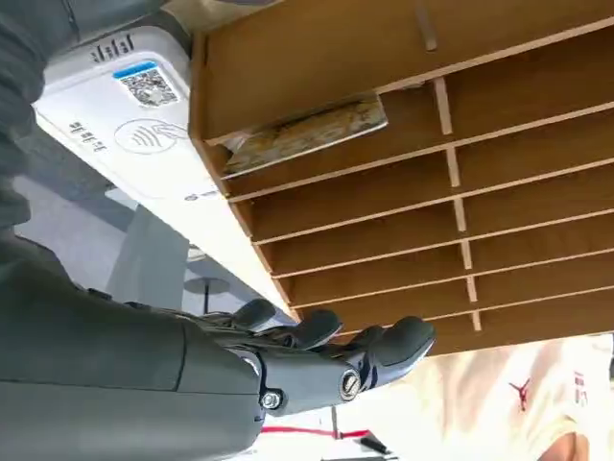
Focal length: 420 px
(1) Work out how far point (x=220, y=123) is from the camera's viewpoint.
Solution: I'd say 17.7 cm.
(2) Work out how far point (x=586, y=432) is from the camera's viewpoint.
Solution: I'd say 76.1 cm.
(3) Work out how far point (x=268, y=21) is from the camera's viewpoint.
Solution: I'd say 19.4 cm.
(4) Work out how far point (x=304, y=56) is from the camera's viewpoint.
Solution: I'd say 17.6 cm.
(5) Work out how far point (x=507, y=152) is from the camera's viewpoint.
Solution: I'd say 18.2 cm.
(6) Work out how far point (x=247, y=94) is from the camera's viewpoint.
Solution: I'd say 17.8 cm.
